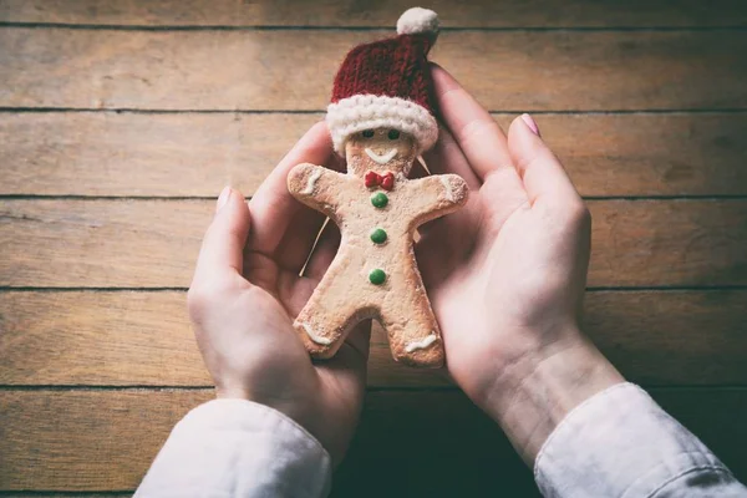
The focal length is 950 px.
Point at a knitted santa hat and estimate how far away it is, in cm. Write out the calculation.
Position in the image: (389, 85)
Opposite edges: (342, 152), (435, 13)
Size in pixels = sqrt((435 - 342)^2 + (152 - 13)^2) = 167 px
Real size: about 7.3 cm
Depth = focal length * real size / size in pixels = 950 * 7.3 / 167 = 41.5 cm
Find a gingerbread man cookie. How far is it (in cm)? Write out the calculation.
Position in the image: (380, 198)
Opposite edges: (395, 357), (407, 11)
Size in pixels = sqrt((407 - 395)^2 + (357 - 11)^2) = 346 px
Real size: about 14.9 cm
Depth = focal length * real size / size in pixels = 950 * 14.9 / 346 = 40.9 cm
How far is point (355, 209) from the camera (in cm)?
40.9
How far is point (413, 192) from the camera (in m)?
0.409
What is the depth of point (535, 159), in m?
0.405
